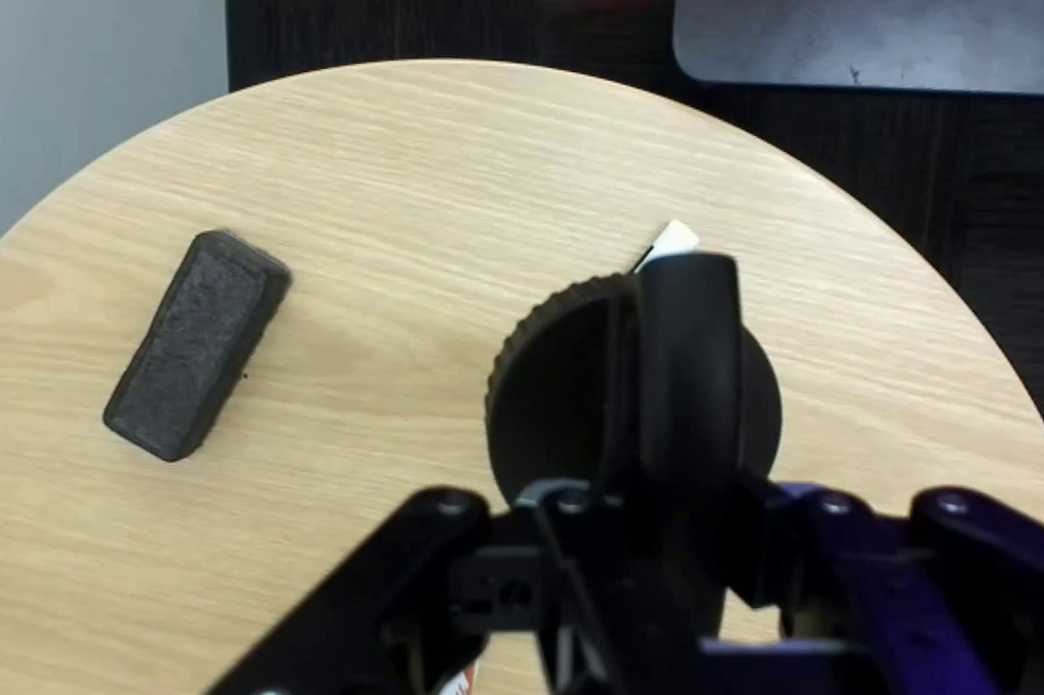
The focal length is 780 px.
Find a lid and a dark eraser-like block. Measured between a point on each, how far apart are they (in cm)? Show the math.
Lid: at (551, 394), depth ≈ 18.7 cm
Dark eraser-like block: at (197, 345), depth ≈ 42.0 cm
Gap in the image plane ≈ 18.0 cm
Depth gap = 42.0 - 18.7 = 23.3 cm
Distance = √(gap in the image plane² + depth gap²) = √(18.0² + 23.3²) = 29.4 cm
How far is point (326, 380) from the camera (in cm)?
44.8
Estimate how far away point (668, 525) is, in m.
0.12
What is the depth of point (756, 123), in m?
1.11
